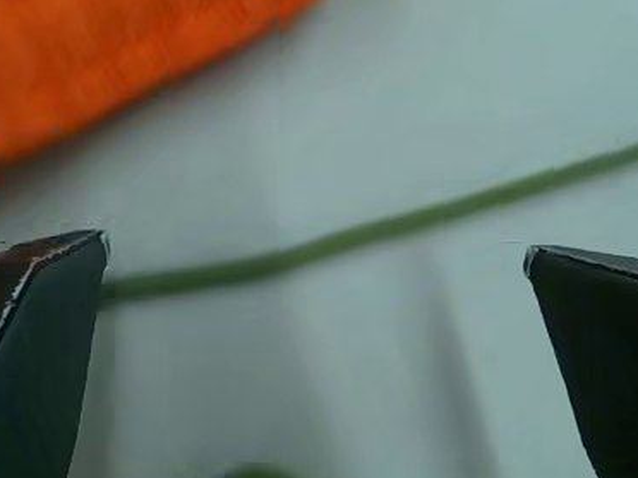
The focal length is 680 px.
The distance from the camera to the spot at [115, 475] is 4 inches.
Measured from the camera, the spot at [278, 48] is 6 inches away.
Comparing the spot at [391, 333] with the spot at [168, 329], the object at greater depth is the spot at [391, 333].
Looking through the camera, the spot at [462, 381] is about 6 inches away.
Judging by eye, the spot at [175, 201] is 5 inches from the camera.
The camera sees the spot at [321, 357] at a depth of 5 inches.
A string stretched from the spot at [115, 475] to the spot at [175, 201] would measure 2 inches.
